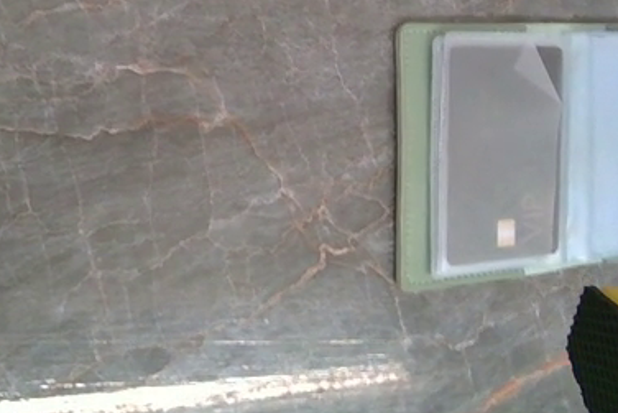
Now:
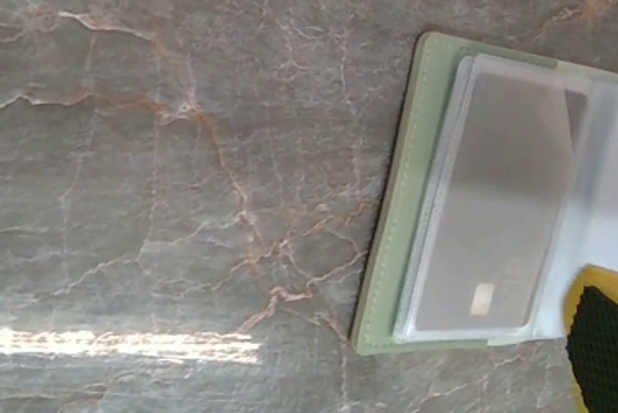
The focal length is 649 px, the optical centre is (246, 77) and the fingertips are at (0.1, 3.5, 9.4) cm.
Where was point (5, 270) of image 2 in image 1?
[114, 254]
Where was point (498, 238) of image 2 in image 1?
[507, 180]
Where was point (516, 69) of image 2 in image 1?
[487, 39]
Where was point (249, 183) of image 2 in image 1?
[281, 166]
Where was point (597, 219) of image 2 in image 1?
[604, 151]
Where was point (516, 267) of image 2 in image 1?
[532, 202]
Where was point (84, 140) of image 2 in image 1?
[151, 153]
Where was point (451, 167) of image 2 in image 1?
[446, 128]
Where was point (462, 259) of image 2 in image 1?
[477, 203]
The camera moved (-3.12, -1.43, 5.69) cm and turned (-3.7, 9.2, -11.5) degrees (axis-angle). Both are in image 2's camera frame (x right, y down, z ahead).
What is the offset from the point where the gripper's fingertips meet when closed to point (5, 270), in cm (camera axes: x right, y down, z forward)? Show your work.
In image 1: (114, 254)
Lens distortion: small
Without the rotation = (114, 254) rotated by (3.7, -9.2, 11.5) degrees = (-26, 176)
Shift in y = 176 − 270 = -94 px
Pixels from centre = 176 − 77 = 99 px
Depth = (focal length × move down − pixels from centre × move ahead) / shift = (649 × (-1.43) − 99 × 5.69) / (-94) = (-928.07 − 563.31) / (-94) = -1491.38 / (-94) = 15.9 cm
Right of the camera = (x − centre x) × depth / focal length = (5 − 246) × 15.9 / 649 = -5.9 cm
Down from the camera = (y − centre y) × depth / focal length = (270 − 77) × 15.9 / 649 = 4.7 cm
From the fingertips = (right, down, depth) − fingertips = (-5.9, 4.7, 15.9) − (0.1, 3.5, 9.4) = (-6.0, 1.2, 6.5) cm
Between the fingers? no
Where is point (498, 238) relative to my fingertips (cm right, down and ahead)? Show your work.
In image 1: (507, 180)
Lens distortion: small
Without the rotation = (507, 180) rotated by (3.7, -9.2, 11.5) degrees = (371, 171)
Shift in x = 371 − 498 = -127 px
Pixels from centre = 371 − 246 = 125 px
Depth = (focal length × move right − pixels from centre × move ahead) / shift = (649 × (-3.12) − 125 × 5.69) / (-127) = (-2024.88 − 711.25) / (-127) = -2736.13 / (-127) = 21.5 cm
Right of the camera = (x − centre x) × depth / focal length = (498 − 246) × 21.5 / 649 = 8.3 cm
Down from the camera = (y − centre y) × depth / focal length = (238 − 77) × 21.5 / 649 = 5.3 cm
From the fingertips = (right, down, depth) − fingertips = (8.3, 5.3, 21.5) − (0.1, 3.5, 9.4) = (8.2, 1.8, 12.1) cm
Between the fingers? no
